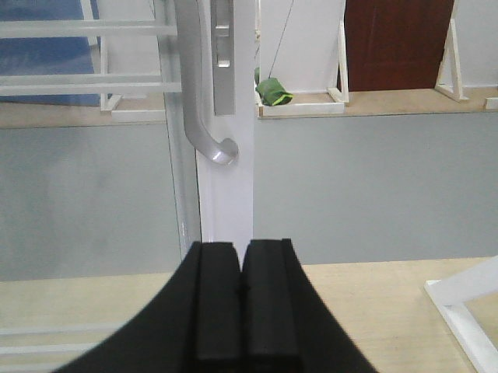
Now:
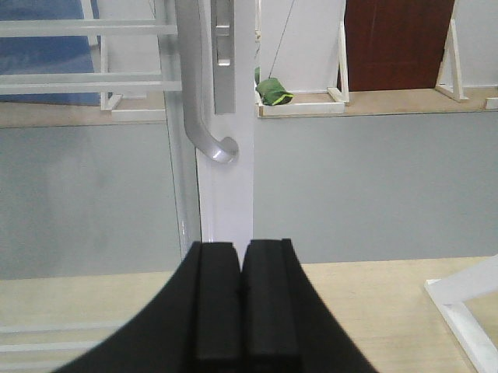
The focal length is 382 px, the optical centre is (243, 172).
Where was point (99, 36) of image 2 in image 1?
[98, 37]
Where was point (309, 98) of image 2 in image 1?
[309, 98]
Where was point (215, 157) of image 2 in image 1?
[214, 158]
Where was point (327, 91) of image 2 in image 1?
[326, 91]
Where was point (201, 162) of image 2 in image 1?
[200, 163]
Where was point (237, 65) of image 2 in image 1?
[237, 66]
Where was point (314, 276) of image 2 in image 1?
[314, 276]
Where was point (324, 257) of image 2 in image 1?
[325, 258]
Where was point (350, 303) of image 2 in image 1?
[350, 304]
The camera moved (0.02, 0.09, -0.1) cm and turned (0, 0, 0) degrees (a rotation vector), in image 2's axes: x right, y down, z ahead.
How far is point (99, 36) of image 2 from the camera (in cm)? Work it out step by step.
Same point in image 1: (98, 37)
Lens distortion: small
With the camera's turn undone = (98, 37) rotated by (0, 0, 0) degrees = (98, 37)
Shift in x = 98 - 99 = -1 px, too small to triangulate
Depth by eye ~ 44.5 cm
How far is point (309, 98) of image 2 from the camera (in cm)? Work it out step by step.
Same point in image 1: (309, 98)
Lens distortion: small
With the camera's turn undone = (309, 98) rotated by (0, 0, 0) degrees = (309, 98)
Shift in x = 309 - 309 = 0 px, too small to triangulate
Depth by eye ~ 320.8 cm
